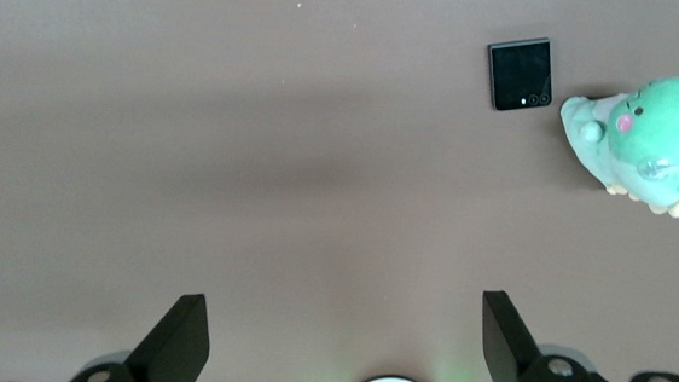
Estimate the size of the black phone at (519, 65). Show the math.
True size ~ 8.1 cm
Opposite edges: (518, 42), (522, 108)
Size in pixels = sqrt((522 - 518)**2 + (108 - 42)**2) = 66 px
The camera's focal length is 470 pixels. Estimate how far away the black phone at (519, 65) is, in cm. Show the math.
Distance = focal length * true size / size in pixels = 470 * 8.1 / 66 = 57.7 cm
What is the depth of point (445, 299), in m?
0.656
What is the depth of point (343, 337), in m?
0.680
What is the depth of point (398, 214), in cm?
63.0
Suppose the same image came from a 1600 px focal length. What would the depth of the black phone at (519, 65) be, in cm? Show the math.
Distance = focal length * true size / size in pixels = 1600 * 8.1 / 66 = 196.4 cm
